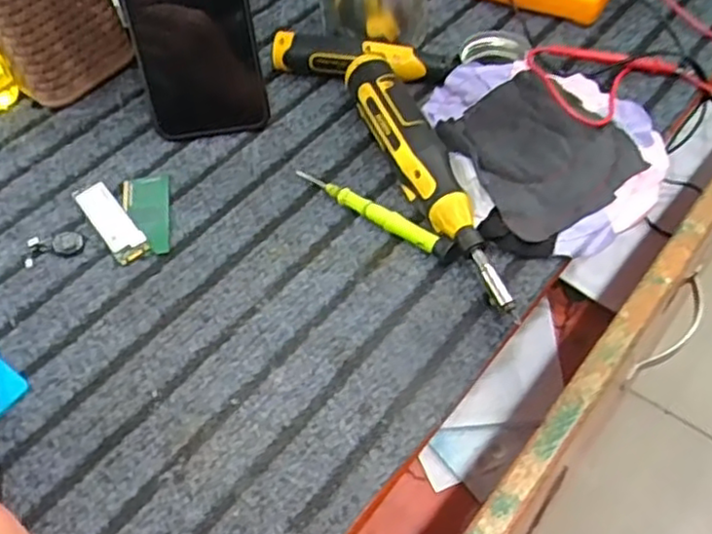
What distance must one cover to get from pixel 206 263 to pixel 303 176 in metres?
0.094

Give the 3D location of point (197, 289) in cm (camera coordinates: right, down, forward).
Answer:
(-9.7, 1.4, 44.1)

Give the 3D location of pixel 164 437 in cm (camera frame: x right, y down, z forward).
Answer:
(-10.1, 8.9, 38.0)

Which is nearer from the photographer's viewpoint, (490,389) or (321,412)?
(321,412)

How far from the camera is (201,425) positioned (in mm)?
383

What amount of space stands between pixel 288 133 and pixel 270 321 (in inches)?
6.63

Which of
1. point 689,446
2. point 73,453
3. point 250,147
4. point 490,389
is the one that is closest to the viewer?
point 73,453

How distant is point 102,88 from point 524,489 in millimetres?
435

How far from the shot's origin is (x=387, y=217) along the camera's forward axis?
0.457 m

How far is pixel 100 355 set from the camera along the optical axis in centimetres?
41.4

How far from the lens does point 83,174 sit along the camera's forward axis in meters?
0.508

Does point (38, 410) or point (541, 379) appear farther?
point (541, 379)

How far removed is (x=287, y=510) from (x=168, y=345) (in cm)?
12.2

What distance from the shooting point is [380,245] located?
45.5 centimetres

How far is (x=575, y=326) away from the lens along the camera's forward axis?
0.623 metres

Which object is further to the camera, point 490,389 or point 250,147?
point 490,389

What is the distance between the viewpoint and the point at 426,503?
535 millimetres

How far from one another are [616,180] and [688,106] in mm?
125

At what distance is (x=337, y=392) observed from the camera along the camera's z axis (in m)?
0.391

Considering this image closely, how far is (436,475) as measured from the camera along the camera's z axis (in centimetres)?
54.6

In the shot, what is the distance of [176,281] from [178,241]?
0.031 meters

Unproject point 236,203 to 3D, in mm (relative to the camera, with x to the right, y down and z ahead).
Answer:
(-80, -43, 485)

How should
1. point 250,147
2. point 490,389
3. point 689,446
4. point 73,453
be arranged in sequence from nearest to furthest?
point 73,453 < point 250,147 < point 490,389 < point 689,446
